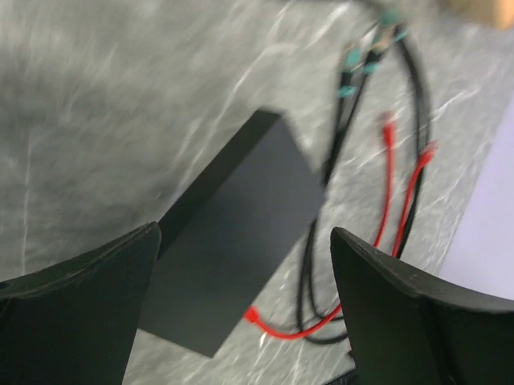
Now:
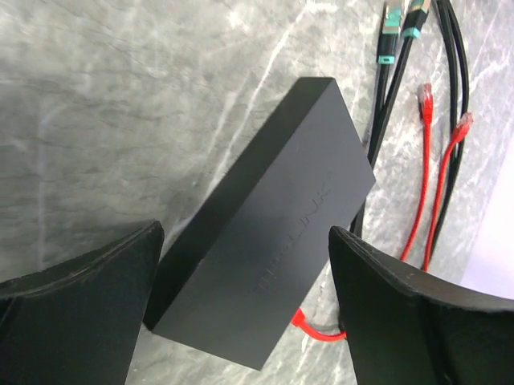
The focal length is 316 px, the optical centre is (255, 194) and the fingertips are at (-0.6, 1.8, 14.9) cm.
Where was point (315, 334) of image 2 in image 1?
[273, 332]
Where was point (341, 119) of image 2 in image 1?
[288, 148]
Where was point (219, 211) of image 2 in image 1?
[178, 220]
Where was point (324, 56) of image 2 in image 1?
[284, 89]
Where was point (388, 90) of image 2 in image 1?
[347, 118]
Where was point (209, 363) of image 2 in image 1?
[168, 350]
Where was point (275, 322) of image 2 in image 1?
[229, 317]
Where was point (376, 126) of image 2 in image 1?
[335, 148]
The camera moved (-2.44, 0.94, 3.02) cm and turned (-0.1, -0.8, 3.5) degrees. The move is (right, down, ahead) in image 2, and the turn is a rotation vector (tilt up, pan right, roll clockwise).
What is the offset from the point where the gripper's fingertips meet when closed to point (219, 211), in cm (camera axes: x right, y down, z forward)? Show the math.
In image 1: (178, 220)
Lens distortion: small
Without the rotation = (178, 220) rotated by (0.1, 0.8, -3.5) degrees = (184, 224)
Parallax in x = 184 - 219 = -35 px
Pixels from centre = 184 - 255 = -71 px
Depth = (focal length * move right - pixels from centre * move ahead) / parallax = (316 * (-2.44) - (-71) * 3.02) / (-35) = (-771.04 - (-214.42)) / (-35) = -556.62 / (-35) = 15.9 cm
Right of the camera = (x - centre x) * depth / focal length = (219 - 255) * 15.9 / 316 = -1.8 cm
Down from the camera = (y - centre y) * depth / focal length = (211 - 194) * 15.9 / 316 = 0.9 cm
Offset = (right, down, depth) - fingertips = (-1.8, 0.9, 15.9) - (-0.6, 1.8, 14.9) = (-1.2, -0.9, 1.0) cm
Is that point where the fingertips would close? maybe
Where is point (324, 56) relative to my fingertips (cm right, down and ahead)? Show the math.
In image 1: (284, 89)
Lens distortion: small
Without the rotation = (284, 89) rotated by (0.1, 0.8, -3.5) degrees = (282, 87)
Parallax in x = 282 - 324 = -42 px
Pixels from centre = 282 - 255 = 27 px
Depth = (focal length * move right - pixels from centre * move ahead) / parallax = (316 * (-2.44) - 27 * 3.02) / (-42) = (-771.04 - 81.54) / (-42) = -852.58 / (-42) = 20.3 cm
Right of the camera ~ 4.5 cm
Down from the camera ~ -9.0 cm
Offset = (right, down, depth) - fingertips = (4.5, -9.0, 20.3) - (-0.6, 1.8, 14.9) = (5.1, -10.8, 5.4) cm
Is that point where the fingertips would close? no
